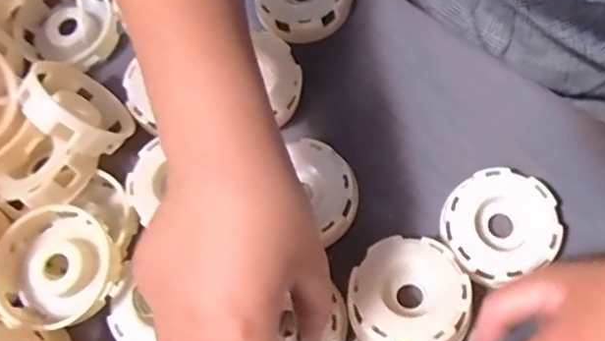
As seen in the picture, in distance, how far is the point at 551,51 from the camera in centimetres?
39.0

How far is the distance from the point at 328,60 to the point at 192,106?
162 millimetres

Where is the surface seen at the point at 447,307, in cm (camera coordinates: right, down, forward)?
(7.7, 7.2, 31.2)

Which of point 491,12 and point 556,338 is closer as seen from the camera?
point 556,338

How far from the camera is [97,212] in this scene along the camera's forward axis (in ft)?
1.252

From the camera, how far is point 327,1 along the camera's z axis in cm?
38.9

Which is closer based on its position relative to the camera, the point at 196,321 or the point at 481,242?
the point at 196,321

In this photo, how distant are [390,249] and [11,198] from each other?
0.223 metres

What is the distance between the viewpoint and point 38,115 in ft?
1.146

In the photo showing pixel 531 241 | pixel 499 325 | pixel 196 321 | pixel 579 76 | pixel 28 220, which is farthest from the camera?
pixel 579 76

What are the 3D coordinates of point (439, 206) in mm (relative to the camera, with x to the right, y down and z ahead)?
(85, 22, 361)

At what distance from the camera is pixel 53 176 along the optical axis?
366mm

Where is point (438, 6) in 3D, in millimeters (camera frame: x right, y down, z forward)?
(100, -120, 420)

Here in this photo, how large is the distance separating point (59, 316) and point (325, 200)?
0.542ft

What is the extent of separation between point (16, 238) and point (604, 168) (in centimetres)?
35.4

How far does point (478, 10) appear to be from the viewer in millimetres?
403

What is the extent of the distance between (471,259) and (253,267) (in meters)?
0.143

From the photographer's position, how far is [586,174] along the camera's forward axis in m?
0.350

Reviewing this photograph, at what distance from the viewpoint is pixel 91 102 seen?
408mm

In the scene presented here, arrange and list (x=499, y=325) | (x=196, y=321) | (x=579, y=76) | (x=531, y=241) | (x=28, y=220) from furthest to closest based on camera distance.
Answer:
(x=579, y=76), (x=28, y=220), (x=531, y=241), (x=499, y=325), (x=196, y=321)

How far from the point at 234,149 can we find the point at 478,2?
0.771 ft

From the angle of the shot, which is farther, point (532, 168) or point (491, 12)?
point (491, 12)

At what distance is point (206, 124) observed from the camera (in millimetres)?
259
